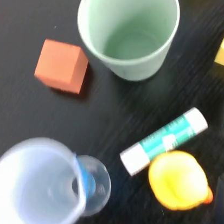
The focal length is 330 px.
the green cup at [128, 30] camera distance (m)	0.345
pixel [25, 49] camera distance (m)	0.379
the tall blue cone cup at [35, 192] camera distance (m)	0.203
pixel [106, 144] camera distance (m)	0.332
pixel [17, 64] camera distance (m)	0.375
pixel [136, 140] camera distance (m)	0.328
